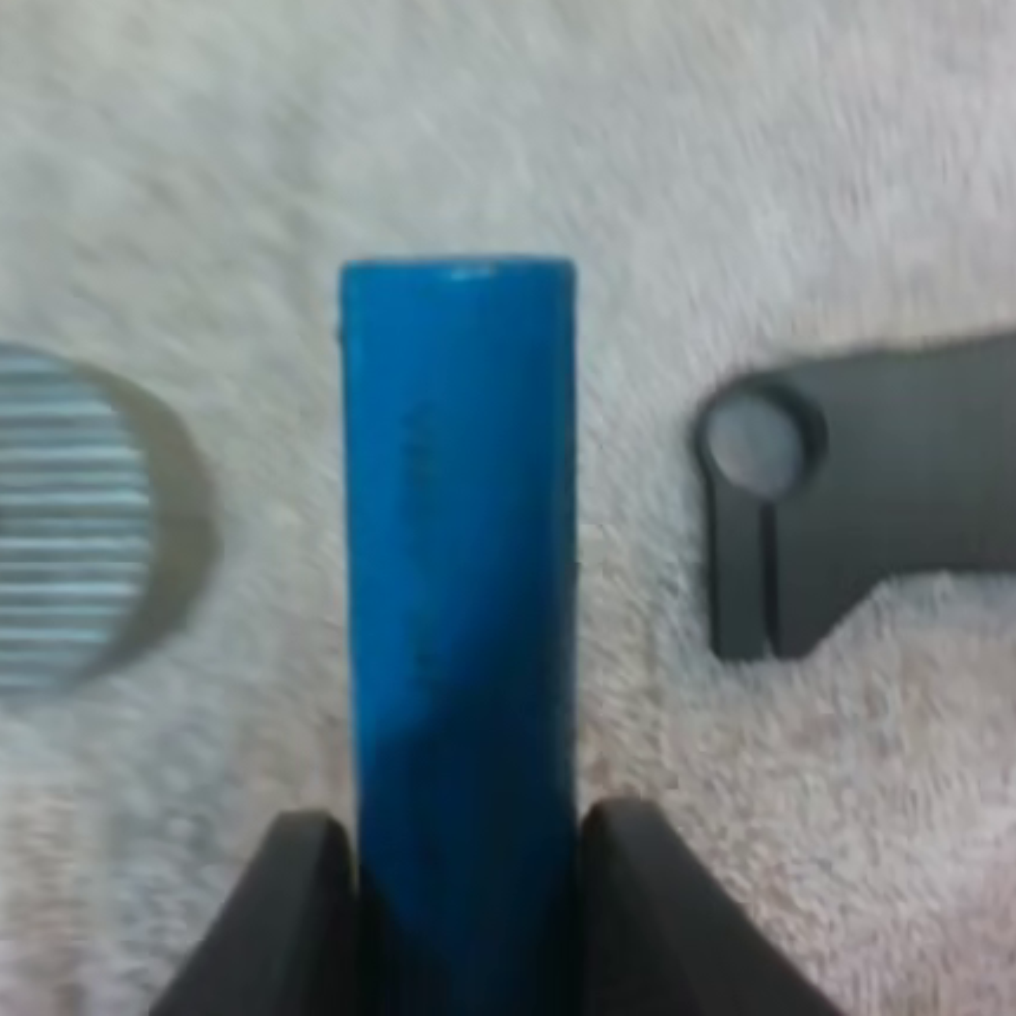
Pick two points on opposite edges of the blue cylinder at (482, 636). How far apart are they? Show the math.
Actual span: about 1.4 cm
Edges: (350, 638), (572, 635)
Span in pixels = sqrt((572 - 350)^2 + (638 - 635)^2) = 222 px
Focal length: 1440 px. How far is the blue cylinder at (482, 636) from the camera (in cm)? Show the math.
Depth = focal length * actual span / span in pixels = 1440 * 1.4 / 222 = 9.1 cm
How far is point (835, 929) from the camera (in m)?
0.205
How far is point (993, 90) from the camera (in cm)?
20.4
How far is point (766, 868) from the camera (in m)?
0.207
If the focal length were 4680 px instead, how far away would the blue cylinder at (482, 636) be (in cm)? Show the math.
Depth = focal length * actual span / span in pixels = 4680 * 1.4 / 222 = 29.5 cm
